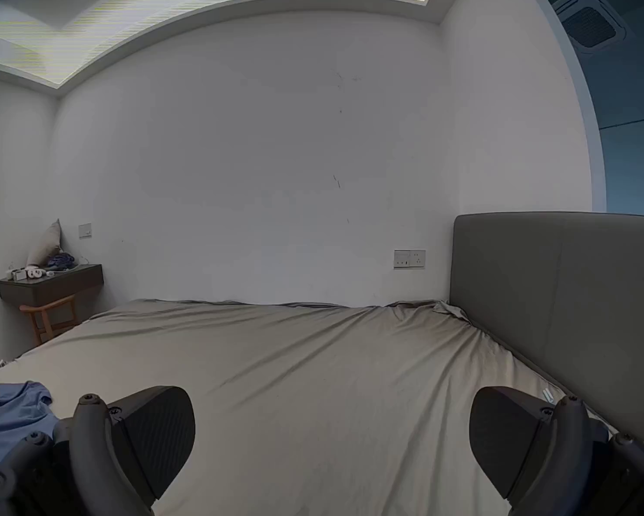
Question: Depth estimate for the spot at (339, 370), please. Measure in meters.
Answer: 0.688

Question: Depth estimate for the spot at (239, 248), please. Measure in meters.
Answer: 1.268

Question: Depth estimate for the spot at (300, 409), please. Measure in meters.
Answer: 0.513

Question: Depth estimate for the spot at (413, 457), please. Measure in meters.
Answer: 0.347

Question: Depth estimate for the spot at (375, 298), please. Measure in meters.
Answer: 1.302

